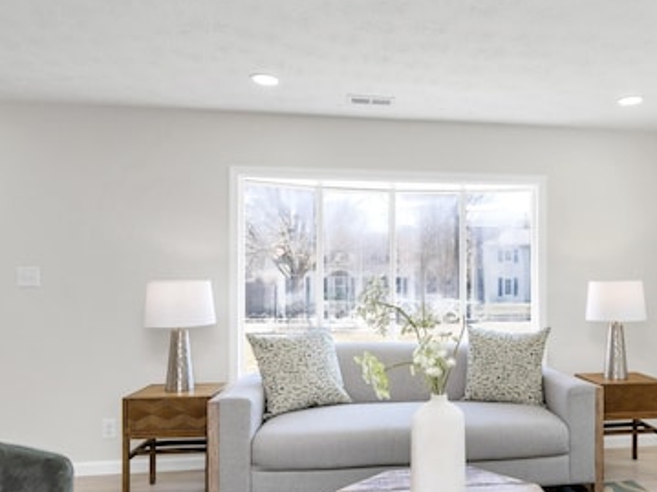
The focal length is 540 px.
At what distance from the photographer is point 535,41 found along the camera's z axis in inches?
99.9

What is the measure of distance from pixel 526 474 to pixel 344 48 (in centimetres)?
241

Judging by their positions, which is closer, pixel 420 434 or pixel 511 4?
pixel 420 434

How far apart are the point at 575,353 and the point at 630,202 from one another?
1.23 meters

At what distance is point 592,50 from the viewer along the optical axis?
8.47 feet

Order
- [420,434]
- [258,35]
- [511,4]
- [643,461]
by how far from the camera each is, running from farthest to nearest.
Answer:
[643,461] > [258,35] > [511,4] > [420,434]

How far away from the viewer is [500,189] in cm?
397

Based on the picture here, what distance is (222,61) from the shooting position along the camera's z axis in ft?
9.97

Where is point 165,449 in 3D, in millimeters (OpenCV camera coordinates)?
(-1001, 1297, 3597)

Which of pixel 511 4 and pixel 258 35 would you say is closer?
pixel 511 4

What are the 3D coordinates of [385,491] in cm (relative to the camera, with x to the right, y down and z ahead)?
(23, 96, 206)

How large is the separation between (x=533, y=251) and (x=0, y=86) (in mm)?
3574

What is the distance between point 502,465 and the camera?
273 centimetres

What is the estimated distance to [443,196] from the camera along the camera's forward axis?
13.2ft

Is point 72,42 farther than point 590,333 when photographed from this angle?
No

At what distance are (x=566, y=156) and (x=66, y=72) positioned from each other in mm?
3233

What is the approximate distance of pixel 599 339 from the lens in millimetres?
3741

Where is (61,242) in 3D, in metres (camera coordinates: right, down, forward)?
(-1.69, -0.01, 3.90)

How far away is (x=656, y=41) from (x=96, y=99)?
3296 mm

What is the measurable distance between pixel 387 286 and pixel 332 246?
497 millimetres

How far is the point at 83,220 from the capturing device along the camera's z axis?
3905mm

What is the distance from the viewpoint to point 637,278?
3741 millimetres

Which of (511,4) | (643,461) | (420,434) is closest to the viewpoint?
(420,434)
